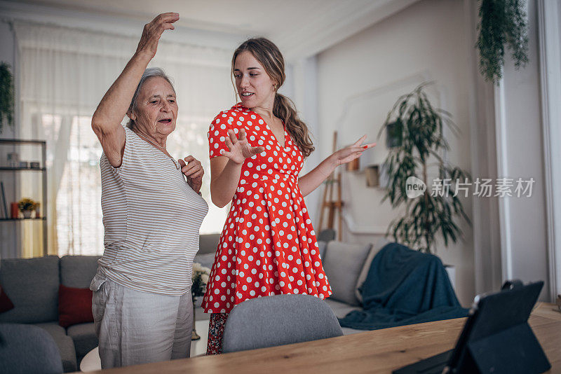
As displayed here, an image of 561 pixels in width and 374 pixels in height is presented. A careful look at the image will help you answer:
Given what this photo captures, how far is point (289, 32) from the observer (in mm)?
5402

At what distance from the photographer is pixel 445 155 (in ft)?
12.7

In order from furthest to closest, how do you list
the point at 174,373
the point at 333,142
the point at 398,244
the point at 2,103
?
the point at 333,142, the point at 2,103, the point at 398,244, the point at 174,373

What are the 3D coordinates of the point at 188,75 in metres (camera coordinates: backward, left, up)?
(-5.48, 1.13, 1.36)

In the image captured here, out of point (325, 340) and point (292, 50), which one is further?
point (292, 50)

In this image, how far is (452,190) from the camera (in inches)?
144

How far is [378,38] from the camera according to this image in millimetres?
4777

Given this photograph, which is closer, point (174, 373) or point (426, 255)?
point (174, 373)

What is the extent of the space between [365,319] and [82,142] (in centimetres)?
362

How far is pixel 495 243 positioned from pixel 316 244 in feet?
7.36

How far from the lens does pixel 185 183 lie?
1.27 meters

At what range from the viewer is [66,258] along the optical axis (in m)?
3.46

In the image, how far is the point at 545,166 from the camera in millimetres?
2828

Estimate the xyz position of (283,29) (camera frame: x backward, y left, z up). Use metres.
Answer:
(-5.39, -0.04, 1.90)

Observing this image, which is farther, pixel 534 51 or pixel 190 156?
pixel 534 51

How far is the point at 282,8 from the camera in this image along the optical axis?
4816mm

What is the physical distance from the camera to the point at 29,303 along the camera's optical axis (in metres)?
3.19

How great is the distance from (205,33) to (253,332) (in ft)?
16.3

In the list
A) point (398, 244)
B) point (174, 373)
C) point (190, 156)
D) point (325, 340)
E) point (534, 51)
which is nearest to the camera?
point (174, 373)

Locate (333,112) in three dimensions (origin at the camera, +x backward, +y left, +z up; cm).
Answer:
(-560, -66, 93)

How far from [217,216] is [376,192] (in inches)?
76.9

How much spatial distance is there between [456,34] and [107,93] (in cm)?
354

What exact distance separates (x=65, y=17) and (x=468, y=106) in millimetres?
4142
